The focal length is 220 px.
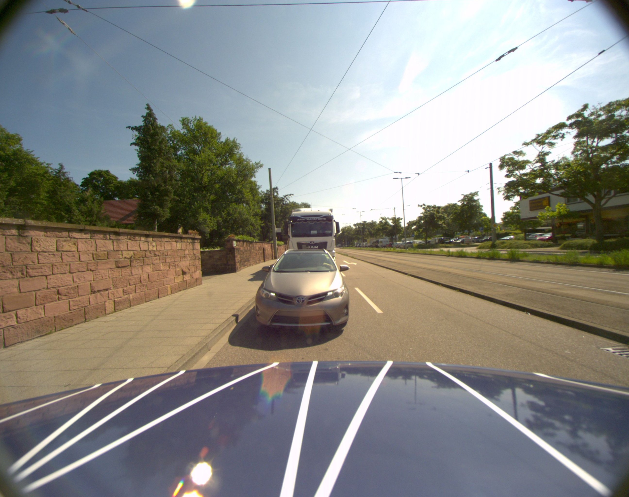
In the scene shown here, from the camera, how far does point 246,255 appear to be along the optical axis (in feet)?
52.6

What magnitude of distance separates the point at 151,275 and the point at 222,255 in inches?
291

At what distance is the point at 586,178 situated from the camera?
18755 mm

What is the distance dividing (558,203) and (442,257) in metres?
17.3

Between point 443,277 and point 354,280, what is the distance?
387 centimetres

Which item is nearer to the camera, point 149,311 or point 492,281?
point 149,311

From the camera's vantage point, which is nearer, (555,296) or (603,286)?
(555,296)

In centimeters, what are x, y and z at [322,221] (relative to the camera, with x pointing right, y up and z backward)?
(37, 151, -1155)

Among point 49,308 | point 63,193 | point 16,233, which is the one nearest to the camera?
point 16,233

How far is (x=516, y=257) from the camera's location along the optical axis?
12471 millimetres

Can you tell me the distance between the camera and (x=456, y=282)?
333 inches

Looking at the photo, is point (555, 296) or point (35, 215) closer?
point (555, 296)

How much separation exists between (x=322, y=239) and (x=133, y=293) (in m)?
7.72

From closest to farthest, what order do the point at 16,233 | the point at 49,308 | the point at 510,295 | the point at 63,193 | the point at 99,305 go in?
the point at 16,233, the point at 49,308, the point at 99,305, the point at 510,295, the point at 63,193

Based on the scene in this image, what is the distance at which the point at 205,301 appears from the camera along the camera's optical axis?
6.62m

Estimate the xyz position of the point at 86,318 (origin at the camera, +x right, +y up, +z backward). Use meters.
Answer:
(-4.62, -1.37, -4.46)

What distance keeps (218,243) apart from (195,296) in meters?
31.1

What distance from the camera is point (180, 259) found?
767 cm

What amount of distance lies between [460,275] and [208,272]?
13653 millimetres

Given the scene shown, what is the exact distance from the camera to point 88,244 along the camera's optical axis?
4.58m

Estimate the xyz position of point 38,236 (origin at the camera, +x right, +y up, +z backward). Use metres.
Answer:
(-4.70, 0.25, -3.74)

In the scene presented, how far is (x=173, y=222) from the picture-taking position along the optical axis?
1270 inches

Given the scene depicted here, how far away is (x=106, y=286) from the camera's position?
16.1ft
